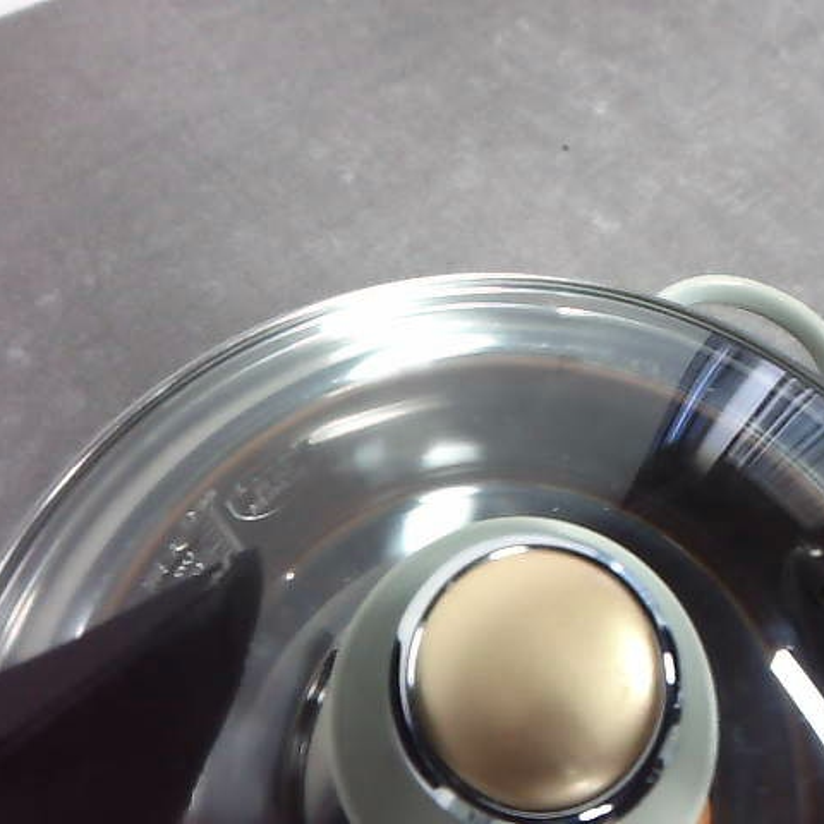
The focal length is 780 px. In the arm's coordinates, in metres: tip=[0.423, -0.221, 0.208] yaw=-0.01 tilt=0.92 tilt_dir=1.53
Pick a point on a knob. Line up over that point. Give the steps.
Knob: at (541, 678)
Spot straight below the gripper: (527, 570)
Offset right in the picture ≈ 0.002 m
Offset up in the picture ≈ -0.018 m
Picture right, in the arm's axes = (cos(yaw), sin(yaw)) = (cos(-0.01), sin(-0.01)) = (1.000, -0.010)
Picture up, in the arm's axes = (-sin(yaw), cos(yaw)) = (0.010, 1.000)
Move = offset right × picture right + offset up × picture up = 0.002 × (1.000, -0.010) + (-0.018) × (0.010, 1.000) = (0.002, -0.018) m
Goal = tip + move = (0.423, -0.221) + (0.002, -0.018) = (0.425, -0.239) m
Length of the move = √(0.002² + (-0.018)²) = 0.018 m
Lined up before moving (within 0.02 m)? 0.018 < 0.02, so yes
